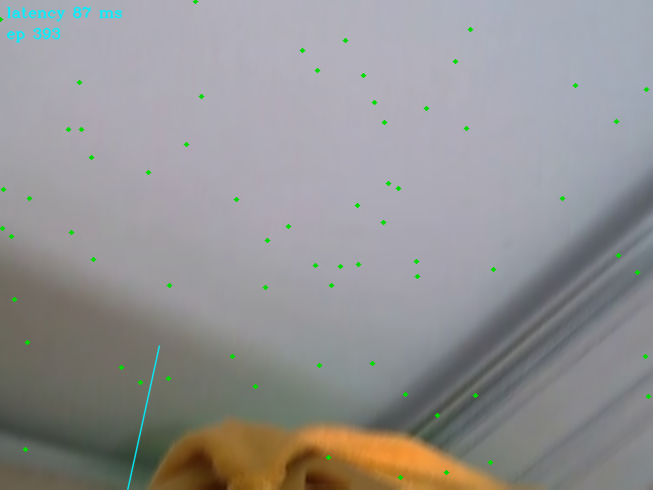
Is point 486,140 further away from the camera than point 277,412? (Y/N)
N.
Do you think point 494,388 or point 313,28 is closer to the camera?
Point 313,28.
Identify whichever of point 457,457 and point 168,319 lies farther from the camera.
Point 457,457.
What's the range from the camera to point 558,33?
30.5 in.
